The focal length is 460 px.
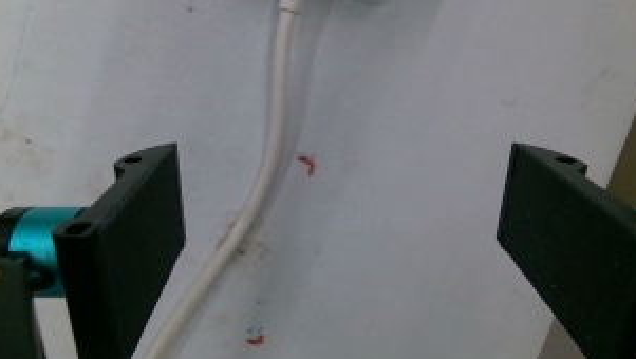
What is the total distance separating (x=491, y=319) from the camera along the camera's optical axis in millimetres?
241

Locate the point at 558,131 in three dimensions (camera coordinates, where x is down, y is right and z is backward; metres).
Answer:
(-0.023, 0.117, -0.227)

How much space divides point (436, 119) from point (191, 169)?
0.123 metres

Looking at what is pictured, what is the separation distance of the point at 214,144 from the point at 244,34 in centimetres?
5.5

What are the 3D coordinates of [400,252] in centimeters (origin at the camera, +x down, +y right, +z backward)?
(3.7, 4.1, -23.5)

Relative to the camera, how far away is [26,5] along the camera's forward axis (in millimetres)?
214

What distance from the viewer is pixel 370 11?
217mm

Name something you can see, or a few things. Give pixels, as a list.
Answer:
- white cord (277, 125)

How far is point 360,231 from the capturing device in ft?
0.763

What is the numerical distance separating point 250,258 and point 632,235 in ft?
0.603

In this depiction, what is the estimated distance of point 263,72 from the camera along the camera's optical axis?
0.220 m

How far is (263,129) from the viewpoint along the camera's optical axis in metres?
0.224

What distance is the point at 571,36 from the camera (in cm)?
22.0

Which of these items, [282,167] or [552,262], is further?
[282,167]

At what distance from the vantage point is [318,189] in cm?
22.9

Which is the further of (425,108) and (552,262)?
(425,108)

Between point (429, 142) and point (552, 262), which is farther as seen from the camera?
point (429, 142)

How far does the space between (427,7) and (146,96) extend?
0.142m
